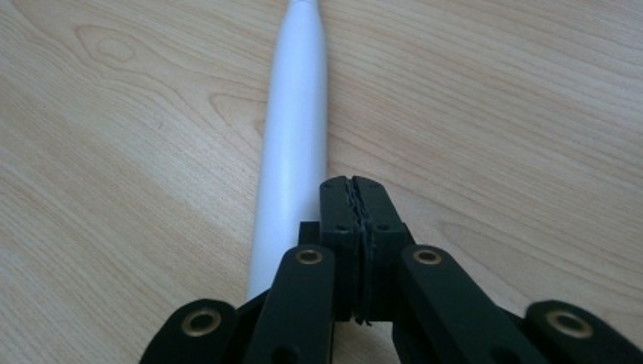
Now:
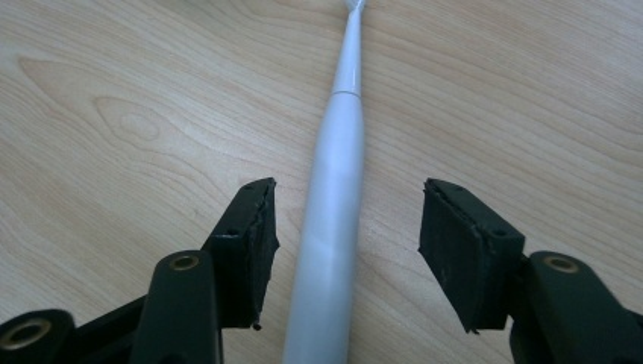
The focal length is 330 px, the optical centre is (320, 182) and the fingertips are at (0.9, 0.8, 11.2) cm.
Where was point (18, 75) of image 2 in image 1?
[9, 8]
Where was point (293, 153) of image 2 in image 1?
[264, 70]
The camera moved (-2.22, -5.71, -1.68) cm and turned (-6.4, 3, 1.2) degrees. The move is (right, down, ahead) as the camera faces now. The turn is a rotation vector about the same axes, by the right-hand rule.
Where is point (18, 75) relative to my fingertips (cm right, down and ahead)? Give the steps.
Match in image 1: (9, 8)
Lens distortion: small
With the camera's turn undone = (9, 8) rotated by (6.4, -3, -1.2) degrees = (-54, -46)
Shift in y = -46 - 75 = -121 px
Pixels from centre = -46 - 182 = -228 px
Depth = (focal length * move down - pixels from centre * move ahead) / shift = (330 * (-5.71) - (-228) * (-1.68)) / (-121) = (-1884.3 - 383.04) / (-121) = -2267.34 / (-121) = 18.7 cm
Right of the camera ~ -17.2 cm
Down from the camera ~ -6.2 cm
From the fingertips = (right, down, depth) - fingertips = (-17.2, -6.2, 18.7) - (0.9, 0.8, 11.2) = (-18.1, -7.0, 7.5) cm
Would the fingertips close on that exact spot? no
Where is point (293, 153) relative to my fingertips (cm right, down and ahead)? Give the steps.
Match in image 1: (264, 70)
Lens distortion: small
With the camera's turn undone = (264, 70) rotated by (6.4, -3, -1.2) degrees = (240, 27)
Shift in y = 27 - 153 = -126 px
Pixels from centre = 27 - 182 = -155 px
Depth = (focal length * move down - pixels from centre * move ahead) / shift = (330 * (-5.71) - (-155) * (-1.68)) / (-126) = (-1884.3 - 260.4) / (-126) = -2144.7 / (-126) = 17.0 cm
Right of the camera = (x - centre x) * depth / focal length = (293 - 320) * 17.0 / 330 = -1.4 cm
Down from the camera = (y - centre y) * depth / focal length = (153 - 182) * 17.0 / 330 = -1.5 cm
From the fingertips = (right, down, depth) - fingertips = (-1.4, -1.5, 17.0) - (0.9, 0.8, 11.2) = (-2.3, -2.3, 5.8) cm
Would the fingertips close on that exact spot? no
